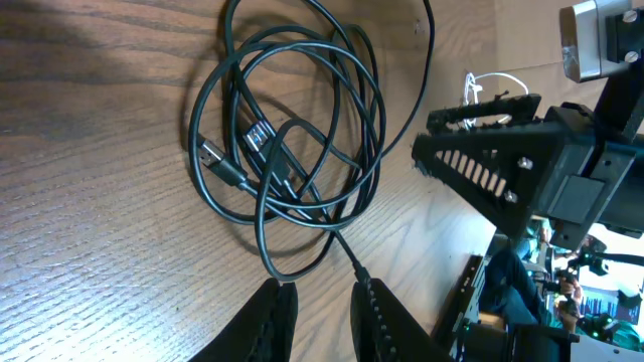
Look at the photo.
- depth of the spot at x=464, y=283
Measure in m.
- 0.590 m
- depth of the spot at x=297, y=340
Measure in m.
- 0.240 m
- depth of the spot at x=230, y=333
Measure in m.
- 0.062 m
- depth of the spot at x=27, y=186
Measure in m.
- 0.119 m
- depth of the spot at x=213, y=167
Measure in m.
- 0.176 m
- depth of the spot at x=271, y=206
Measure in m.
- 0.200 m
